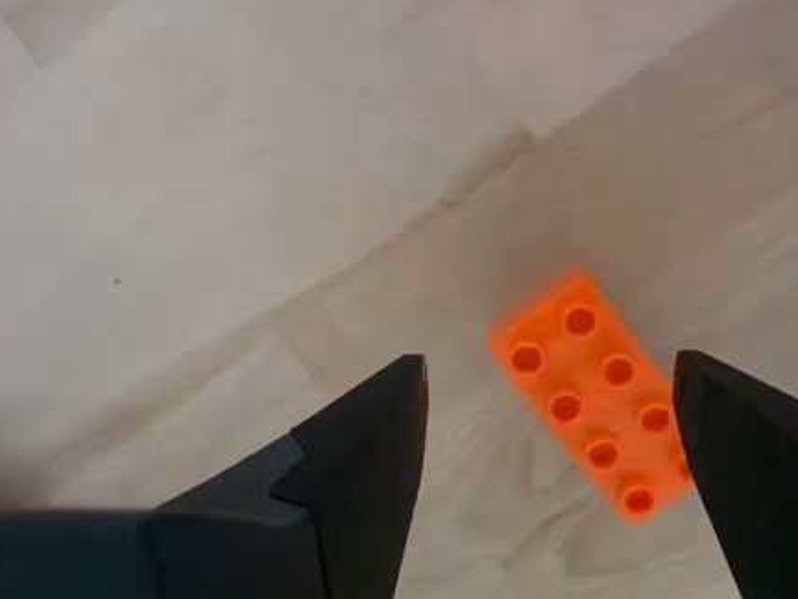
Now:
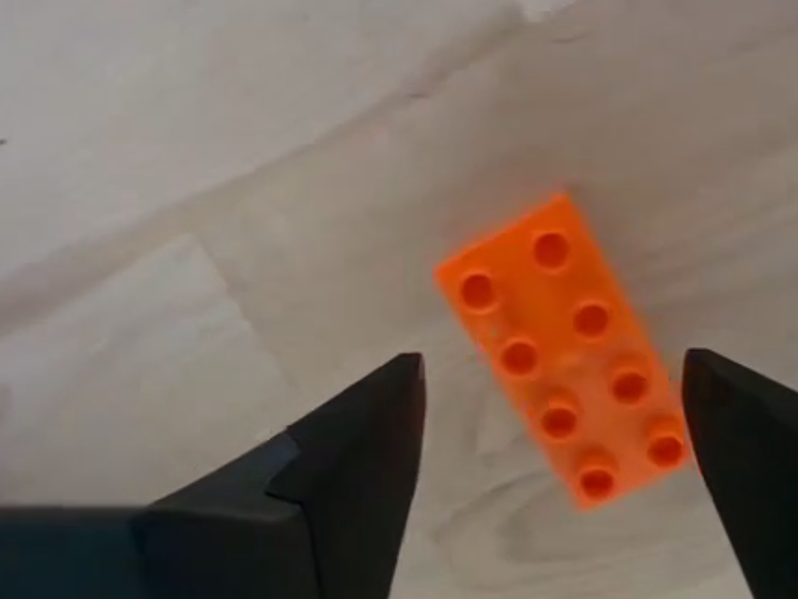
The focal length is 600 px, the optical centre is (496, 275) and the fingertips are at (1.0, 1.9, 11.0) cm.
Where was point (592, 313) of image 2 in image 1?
[618, 366]
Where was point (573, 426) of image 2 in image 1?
[615, 457]
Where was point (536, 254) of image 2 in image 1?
[568, 325]
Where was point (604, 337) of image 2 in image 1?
[631, 384]
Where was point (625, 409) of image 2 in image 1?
[654, 437]
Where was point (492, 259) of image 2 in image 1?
[534, 332]
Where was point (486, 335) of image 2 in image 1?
[536, 392]
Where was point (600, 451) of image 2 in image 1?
[638, 474]
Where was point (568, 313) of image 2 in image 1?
[599, 368]
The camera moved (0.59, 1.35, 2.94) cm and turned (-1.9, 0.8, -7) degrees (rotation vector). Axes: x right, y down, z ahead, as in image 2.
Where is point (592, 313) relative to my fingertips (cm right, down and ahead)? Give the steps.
Match in image 1: (618, 366)
Lens distortion: small
Corrected for the turn = (618, 366) rotated by (1.9, -0.8, 7) degrees = (598, 359)
Shift in y = 359 - 313 = 46 px
Pixels from centre = 359 - 275 = 84 px
Depth = (focal length · move down - pixels from centre · move ahead) / shift = (600 · 1.35 - 84 · 2.94) / 46 = (810 - 246.96) / 46 = 563.04 / 46 = 12.2 cm
Right of the camera = (x - centre x) · depth / focal length = (592 - 496) · 12.2 / 600 = 2.0 cm
Down from the camera = (y - centre y) · depth / focal length = (313 - 275) · 12.2 / 600 = 0.8 cm
From the fingertips = (right, down, depth) - fingertips = (2.0, 0.8, 12.2) - (1.0, 1.9, 11.0) = (1.0, -1.1, 1.2) cm
Between the fingers? no
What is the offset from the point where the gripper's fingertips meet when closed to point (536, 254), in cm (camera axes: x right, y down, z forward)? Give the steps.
Match in image 1: (568, 325)
Lens distortion: small
Corrected for the turn = (568, 325) rotated by (1.9, -0.8, 7) degrees = (554, 313)
Shift in y = 313 - 254 = 59 px
Pixels from centre = 313 - 275 = 38 px
Depth = (focal length · move down - pixels from centre · move ahead) / shift = (600 · 1.35 - 38 · 2.94) / 59 = (810 - 111.72) / 59 = 698.28 / 59 = 11.8 cm
Right of the camera = (x - centre x) · depth / focal length = (536 - 496) · 11.8 / 600 = 0.8 cm
Down from the camera = (y - centre y) · depth / focal length = (254 - 275) · 11.8 / 600 = -0.4 cm
From the fingertips = (right, down, depth) - fingertips = (0.8, -0.4, 11.8) - (1.0, 1.9, 11.0) = (-0.2, -2.3, 0.8) cm
Between the fingers? no
